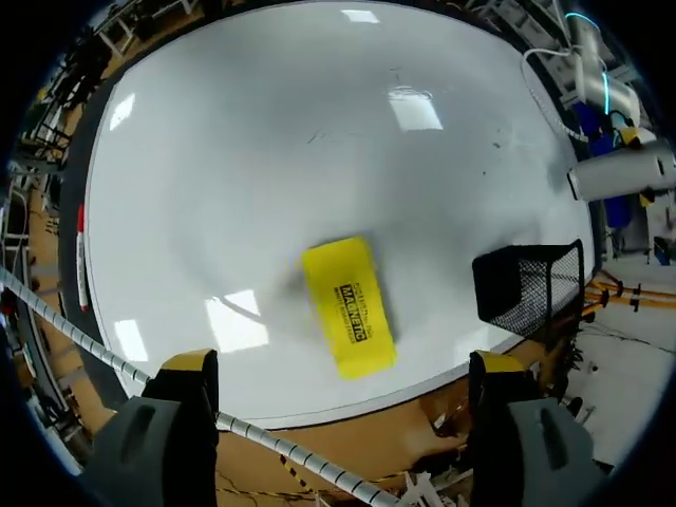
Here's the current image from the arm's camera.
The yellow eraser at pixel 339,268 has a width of 4.6 centimeters.
